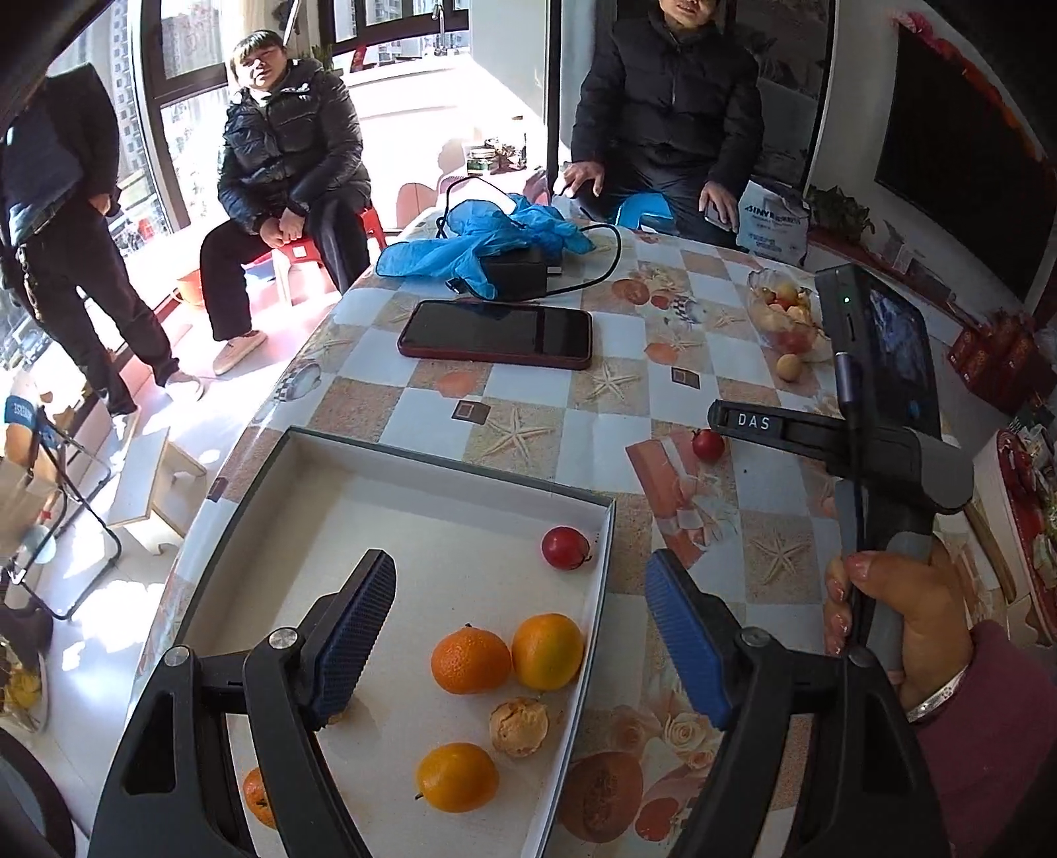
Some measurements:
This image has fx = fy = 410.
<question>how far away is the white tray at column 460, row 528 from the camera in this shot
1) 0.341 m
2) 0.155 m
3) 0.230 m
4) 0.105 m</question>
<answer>3)</answer>
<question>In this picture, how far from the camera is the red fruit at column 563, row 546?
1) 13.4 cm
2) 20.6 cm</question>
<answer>2)</answer>
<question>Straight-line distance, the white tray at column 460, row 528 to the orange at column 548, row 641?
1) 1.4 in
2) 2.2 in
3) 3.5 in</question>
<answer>3)</answer>
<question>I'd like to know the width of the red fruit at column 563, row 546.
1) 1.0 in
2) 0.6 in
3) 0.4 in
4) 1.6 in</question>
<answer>1)</answer>
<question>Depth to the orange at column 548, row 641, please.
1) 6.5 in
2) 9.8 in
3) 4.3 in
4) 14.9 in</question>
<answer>1)</answer>
